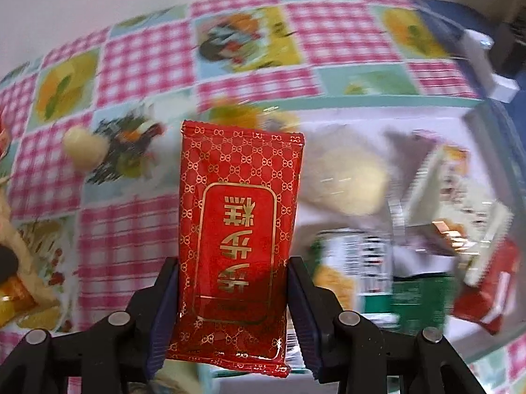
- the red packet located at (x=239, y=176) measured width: 4.5 cm
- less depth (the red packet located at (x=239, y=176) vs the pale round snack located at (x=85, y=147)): the red packet
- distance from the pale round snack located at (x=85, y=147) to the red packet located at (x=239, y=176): 19.0 cm
